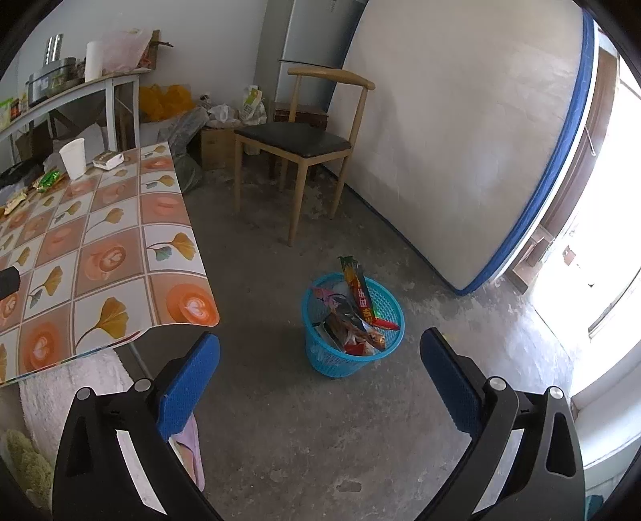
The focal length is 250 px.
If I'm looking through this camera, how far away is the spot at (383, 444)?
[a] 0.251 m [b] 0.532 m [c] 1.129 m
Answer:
[b]
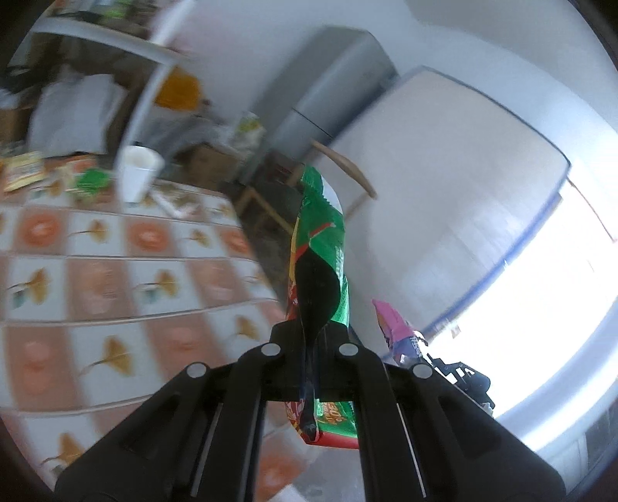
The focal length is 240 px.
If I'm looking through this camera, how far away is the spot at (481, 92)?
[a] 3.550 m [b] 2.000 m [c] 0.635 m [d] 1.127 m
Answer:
[d]
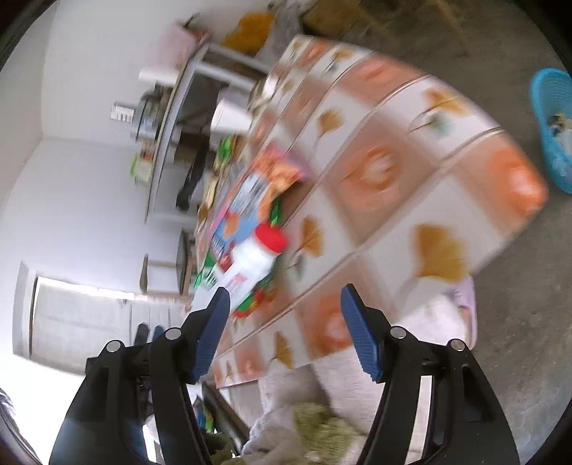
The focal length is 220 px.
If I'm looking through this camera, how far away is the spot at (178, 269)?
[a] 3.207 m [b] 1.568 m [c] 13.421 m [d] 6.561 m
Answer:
[b]
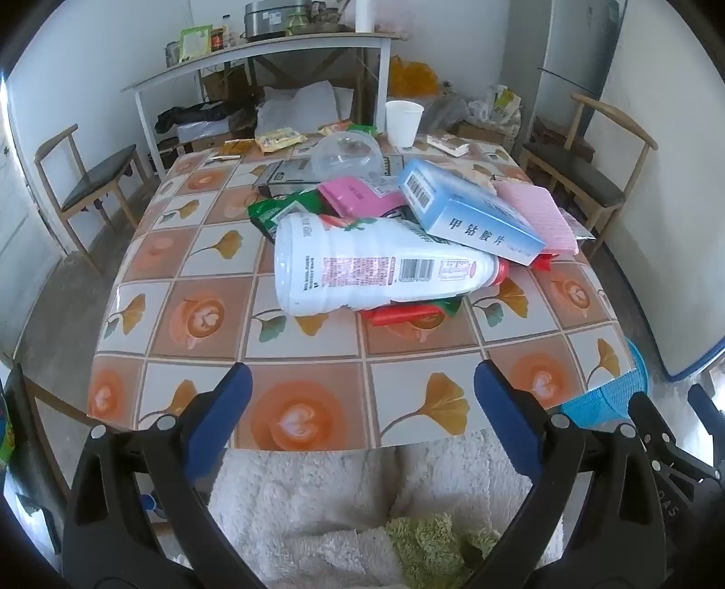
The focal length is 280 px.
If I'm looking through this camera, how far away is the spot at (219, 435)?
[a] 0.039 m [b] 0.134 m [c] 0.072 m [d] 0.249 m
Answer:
[c]
